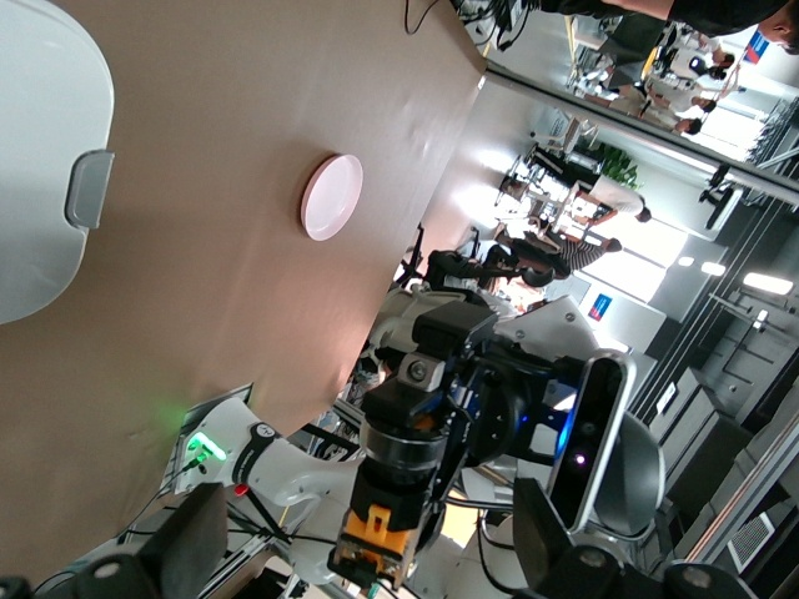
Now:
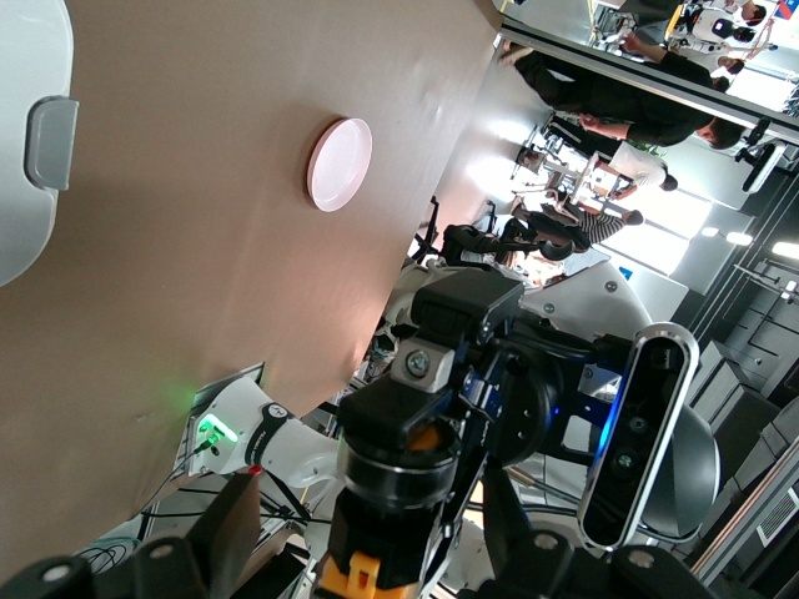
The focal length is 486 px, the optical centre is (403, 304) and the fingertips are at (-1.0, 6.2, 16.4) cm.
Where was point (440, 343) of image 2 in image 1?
[434, 356]
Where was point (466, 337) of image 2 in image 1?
[453, 352]
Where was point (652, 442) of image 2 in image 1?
[599, 442]
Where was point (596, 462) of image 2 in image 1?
[556, 461]
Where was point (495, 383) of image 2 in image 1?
[474, 391]
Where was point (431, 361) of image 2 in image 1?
[427, 368]
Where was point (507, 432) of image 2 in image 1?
[483, 434]
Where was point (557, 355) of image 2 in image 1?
[524, 371]
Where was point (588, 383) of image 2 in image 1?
[552, 397]
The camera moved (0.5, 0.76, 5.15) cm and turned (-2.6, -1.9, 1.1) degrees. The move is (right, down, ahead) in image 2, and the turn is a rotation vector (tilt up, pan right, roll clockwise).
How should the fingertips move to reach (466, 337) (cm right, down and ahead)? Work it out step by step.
Same point in image 1: (453, 352)
Lens distortion: small
With the camera's turn undone = (453, 352) rotated by (2.6, 1.9, -1.1) degrees = (470, 329)
Parallax in y = 329 - 337 = -8 px, too small to triangulate
Depth by eye ≈ 19.9 cm
Right of the camera = (x - centre x) · depth / focal length = (466 - 403) · 19.9 / 486 = 2.6 cm
Down from the camera = (y - centre y) · depth / focal length = (337 - 304) · 19.9 / 486 = 1.4 cm
Offset = (right, down, depth) - fingertips = (2.6, 1.4, 19.9) - (-1.0, 6.2, 16.4) = (3.6, -4.8, 3.5) cm
Between the fingers? no
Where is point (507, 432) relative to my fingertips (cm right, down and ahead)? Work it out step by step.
Same point in image 1: (483, 434)
Lens distortion: small, but the shift is too small to rely on once the turn is undone
Depth by eye ≈ 23.2 cm
Right of the camera = (x - centre x) · depth / focal length = (507 - 403) · 23.2 / 486 = 5.0 cm
Down from the camera = (y - centre y) · depth / focal length = (432 - 304) · 23.2 / 486 = 6.1 cm
Offset = (right, down, depth) - fingertips = (5.0, 6.1, 23.2) - (-1.0, 6.2, 16.4) = (6.0, -0.1, 6.8) cm
Between the fingers? no
